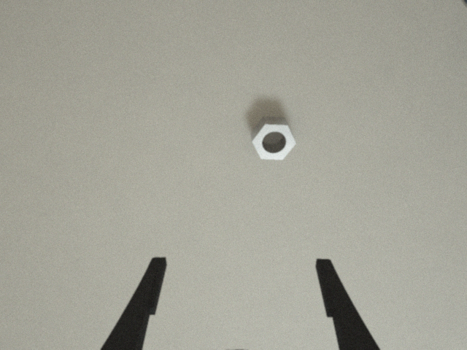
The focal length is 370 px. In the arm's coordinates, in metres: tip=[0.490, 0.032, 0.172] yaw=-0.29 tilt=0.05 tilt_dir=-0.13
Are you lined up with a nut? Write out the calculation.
Nut: at (275, 148)
Spot straight below the gripper: (231, 116)
Offset right in the picture ≈ 0.038 m
Offset up in the picture ≈ -0.026 m
Picture right, in the arm's axes = (cos(yaw), sin(yaw)) = (cos(-0.29), sin(-0.29)) = (0.958, -0.286)
Picture up, in the arm's axes = (-sin(yaw), cos(yaw)) = (0.286, 0.958)
Move = offset right · picture right + offset up · picture up = 0.038 · (0.958, -0.286) + (-0.026) · (0.286, 0.958) = (0.029, -0.036) m
Goal = tip + move = (0.490, 0.032) + (0.029, -0.036) = (0.519, -0.004) m
Distance to move = √(0.029² + (-0.036)²) = 0.046 m
Lined up (within 0.02 m)? 0.046 ≥ 0.02, so no
